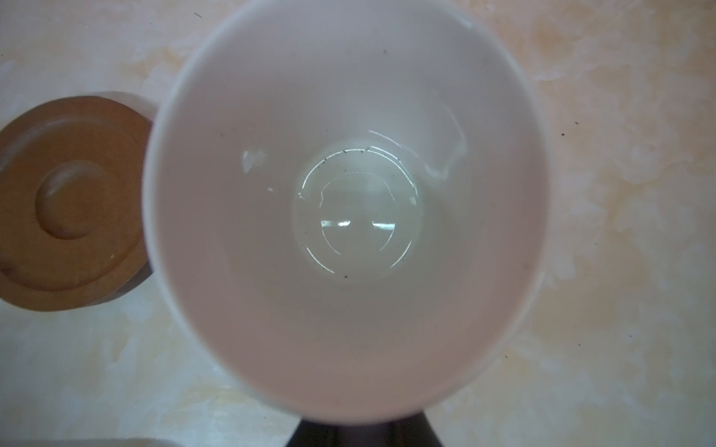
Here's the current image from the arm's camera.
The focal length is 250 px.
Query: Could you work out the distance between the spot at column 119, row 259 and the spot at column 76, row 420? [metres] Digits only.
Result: 0.079
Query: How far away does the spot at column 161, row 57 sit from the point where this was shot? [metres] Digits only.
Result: 0.162
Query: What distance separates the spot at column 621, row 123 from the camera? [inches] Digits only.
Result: 6.5
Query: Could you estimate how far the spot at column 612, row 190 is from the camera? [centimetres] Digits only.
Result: 15.7
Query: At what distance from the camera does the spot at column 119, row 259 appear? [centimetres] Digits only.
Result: 13.3
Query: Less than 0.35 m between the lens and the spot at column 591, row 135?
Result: yes
